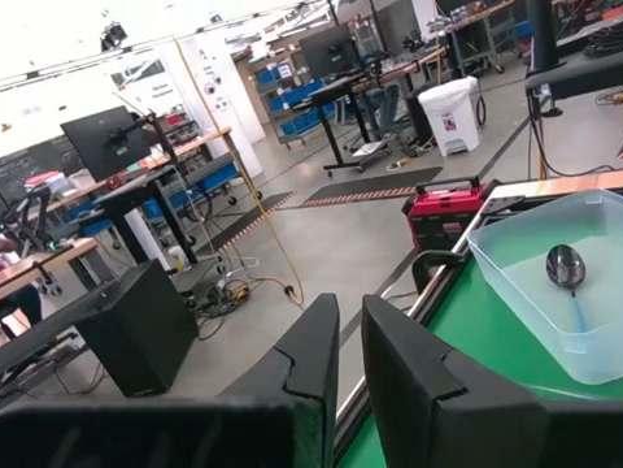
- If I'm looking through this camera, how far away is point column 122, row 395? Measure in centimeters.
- 250.0 centimeters.
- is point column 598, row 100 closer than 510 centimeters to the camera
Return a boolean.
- True
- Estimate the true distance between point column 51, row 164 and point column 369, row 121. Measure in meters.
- 3.647 meters.
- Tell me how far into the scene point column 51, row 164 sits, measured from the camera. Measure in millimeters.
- 4663 millimeters.
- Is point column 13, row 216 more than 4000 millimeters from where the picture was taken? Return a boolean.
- False
